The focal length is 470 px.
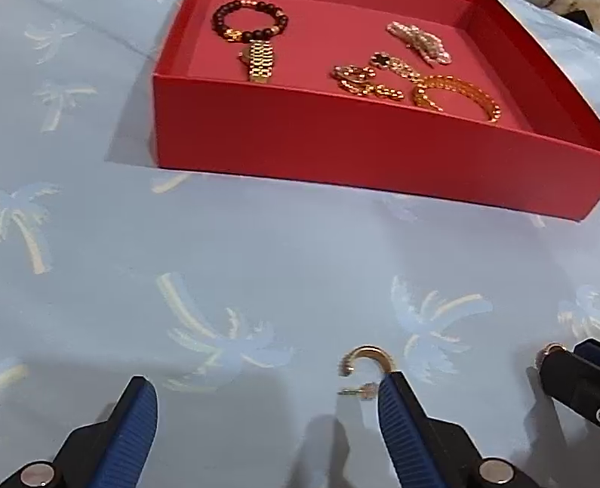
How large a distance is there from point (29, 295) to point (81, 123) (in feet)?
0.357

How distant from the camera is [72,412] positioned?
0.122m

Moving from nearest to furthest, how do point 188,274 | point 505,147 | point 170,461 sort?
1. point 170,461
2. point 188,274
3. point 505,147

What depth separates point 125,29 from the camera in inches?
11.26

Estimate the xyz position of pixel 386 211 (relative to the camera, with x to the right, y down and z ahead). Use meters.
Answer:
(0.040, -0.015, 0.210)

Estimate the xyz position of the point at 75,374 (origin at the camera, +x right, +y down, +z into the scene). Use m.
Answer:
(-0.071, 0.041, 0.130)

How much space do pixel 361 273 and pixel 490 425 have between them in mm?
77

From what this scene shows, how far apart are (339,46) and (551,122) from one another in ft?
0.516

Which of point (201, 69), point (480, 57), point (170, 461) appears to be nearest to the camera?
point (170, 461)

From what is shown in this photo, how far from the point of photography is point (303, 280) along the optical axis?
6.85 inches

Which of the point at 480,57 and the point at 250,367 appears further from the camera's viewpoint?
the point at 480,57

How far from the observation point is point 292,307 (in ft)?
0.542

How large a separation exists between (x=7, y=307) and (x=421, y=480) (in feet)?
0.468

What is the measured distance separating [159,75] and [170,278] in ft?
0.258

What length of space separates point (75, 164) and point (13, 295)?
0.076m

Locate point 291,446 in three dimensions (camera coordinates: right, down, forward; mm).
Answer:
(-2, 61, 130)

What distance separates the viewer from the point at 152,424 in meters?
0.108

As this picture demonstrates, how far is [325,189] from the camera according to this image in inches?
8.35

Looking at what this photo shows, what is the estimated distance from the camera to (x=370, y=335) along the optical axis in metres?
0.163

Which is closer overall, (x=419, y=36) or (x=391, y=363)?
(x=391, y=363)

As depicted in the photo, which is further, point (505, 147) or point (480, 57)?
point (480, 57)

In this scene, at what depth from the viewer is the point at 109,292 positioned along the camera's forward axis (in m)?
0.154

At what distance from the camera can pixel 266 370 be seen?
0.146 metres
